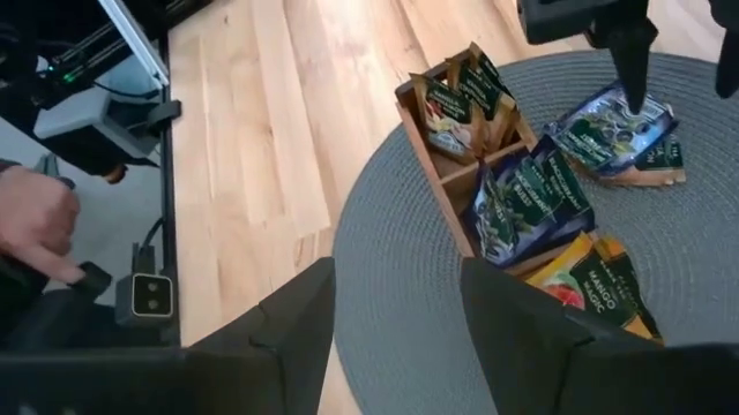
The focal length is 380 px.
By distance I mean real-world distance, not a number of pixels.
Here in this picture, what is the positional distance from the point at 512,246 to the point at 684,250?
0.12m

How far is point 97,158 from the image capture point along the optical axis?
3.831ft

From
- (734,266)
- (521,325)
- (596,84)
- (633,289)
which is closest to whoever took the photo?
(521,325)

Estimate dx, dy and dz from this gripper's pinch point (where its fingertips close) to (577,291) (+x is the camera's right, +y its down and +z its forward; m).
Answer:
(0.111, 0.028, 0.104)

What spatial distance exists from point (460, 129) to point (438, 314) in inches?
5.58

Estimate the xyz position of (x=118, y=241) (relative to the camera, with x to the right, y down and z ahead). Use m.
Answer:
(-1.125, 0.145, 1.687)

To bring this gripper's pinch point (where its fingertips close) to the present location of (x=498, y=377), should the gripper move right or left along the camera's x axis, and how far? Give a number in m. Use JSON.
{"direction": "right", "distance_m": 0.019}

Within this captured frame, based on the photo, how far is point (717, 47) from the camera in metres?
0.27

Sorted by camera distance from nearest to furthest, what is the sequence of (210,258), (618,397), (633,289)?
1. (618,397)
2. (633,289)
3. (210,258)

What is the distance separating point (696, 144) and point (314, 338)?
1.011 ft

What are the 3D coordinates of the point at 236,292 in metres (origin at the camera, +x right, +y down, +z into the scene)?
(-0.130, 0.083, 0.374)

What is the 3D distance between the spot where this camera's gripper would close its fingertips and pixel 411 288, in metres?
0.20

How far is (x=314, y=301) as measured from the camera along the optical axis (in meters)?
0.08

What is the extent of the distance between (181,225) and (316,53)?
0.831 feet

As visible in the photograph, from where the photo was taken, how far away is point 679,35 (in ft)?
0.93

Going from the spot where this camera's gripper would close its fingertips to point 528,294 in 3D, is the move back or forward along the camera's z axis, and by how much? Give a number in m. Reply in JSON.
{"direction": "back", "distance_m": 0.030}

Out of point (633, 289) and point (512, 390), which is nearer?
point (512, 390)

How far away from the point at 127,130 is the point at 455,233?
116.3cm

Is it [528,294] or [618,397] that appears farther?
[528,294]

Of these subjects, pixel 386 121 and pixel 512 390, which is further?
pixel 386 121

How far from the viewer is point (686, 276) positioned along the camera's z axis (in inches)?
9.34

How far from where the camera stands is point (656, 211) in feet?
0.83

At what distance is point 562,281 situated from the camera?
0.22 meters

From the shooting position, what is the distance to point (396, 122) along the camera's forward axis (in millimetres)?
359

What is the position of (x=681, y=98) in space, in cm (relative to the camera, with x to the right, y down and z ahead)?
(22.9, -8.1, 26.8)

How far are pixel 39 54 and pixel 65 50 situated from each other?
0.04m

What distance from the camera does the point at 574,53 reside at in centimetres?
31.0
